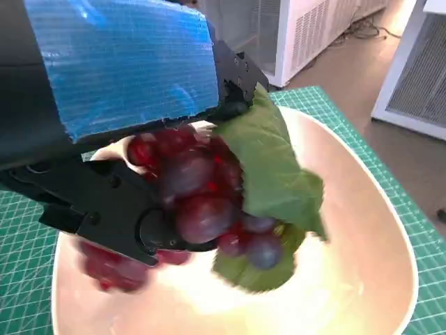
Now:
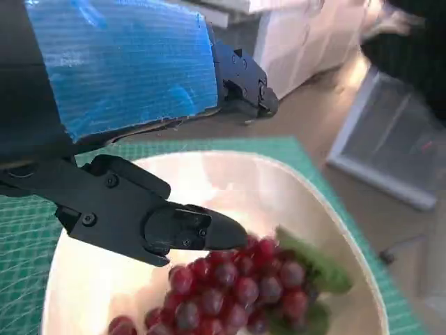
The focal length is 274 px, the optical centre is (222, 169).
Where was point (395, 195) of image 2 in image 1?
out of view
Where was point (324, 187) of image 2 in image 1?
[354, 135]
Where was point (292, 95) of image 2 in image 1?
[328, 50]
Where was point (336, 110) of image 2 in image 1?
[379, 59]
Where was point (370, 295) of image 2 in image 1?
[400, 243]
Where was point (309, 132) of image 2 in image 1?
[350, 88]
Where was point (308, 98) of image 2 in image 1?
[346, 50]
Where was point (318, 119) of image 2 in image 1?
[359, 73]
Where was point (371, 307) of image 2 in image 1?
[401, 256]
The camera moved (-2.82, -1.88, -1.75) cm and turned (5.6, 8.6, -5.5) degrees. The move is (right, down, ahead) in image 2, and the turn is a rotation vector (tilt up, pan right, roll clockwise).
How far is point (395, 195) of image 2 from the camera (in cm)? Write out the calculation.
In image 1: out of view, so can't triangulate
Estimated depth: about 158.0 cm
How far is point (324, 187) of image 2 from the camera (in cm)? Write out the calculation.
In image 1: (354, 135)
Lens distortion: small
With the camera's turn undone = (354, 135) rotated by (-5.6, -8.6, 5.5) degrees = (307, 173)
Disparity in x = 307 - 324 = -17 px
Pixels from centre = 307 - 222 = 85 px
Depth = (focal length * move right - pixels from centre * move ahead) / disparity = (274 * (-2.82) - 85 * (-1.75)) / (-17) = (-772.68 - (-148.75)) / (-17) = -623.93 / (-17) = 36.7 cm
